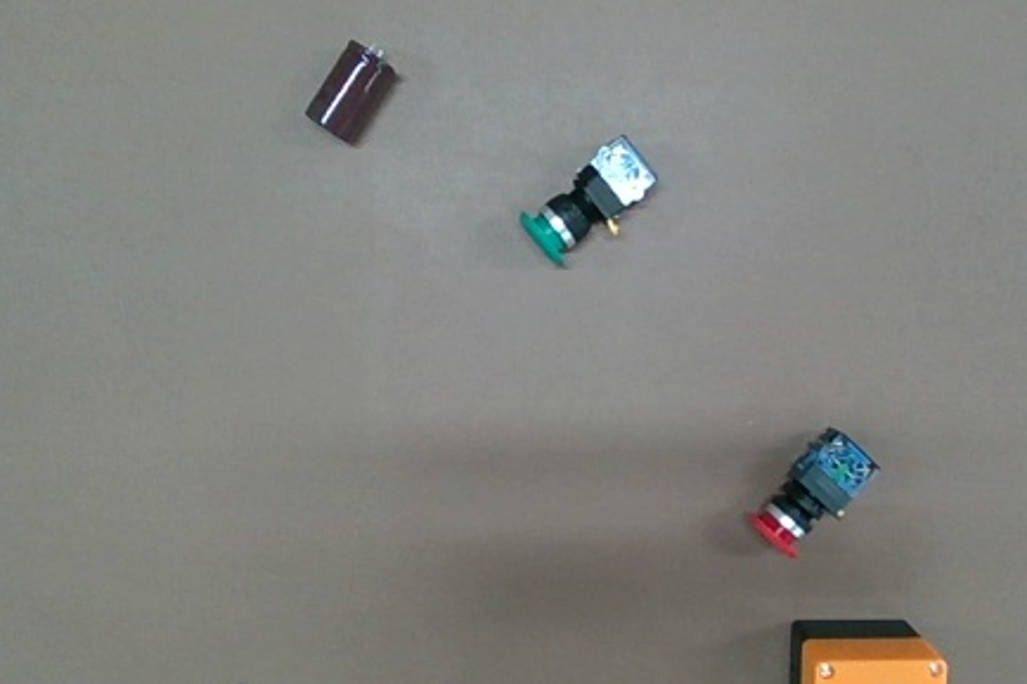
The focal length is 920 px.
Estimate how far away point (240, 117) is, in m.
0.548
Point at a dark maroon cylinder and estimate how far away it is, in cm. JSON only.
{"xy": [358, 81], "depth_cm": 52.1}
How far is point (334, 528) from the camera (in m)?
0.580
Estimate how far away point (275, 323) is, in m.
0.563
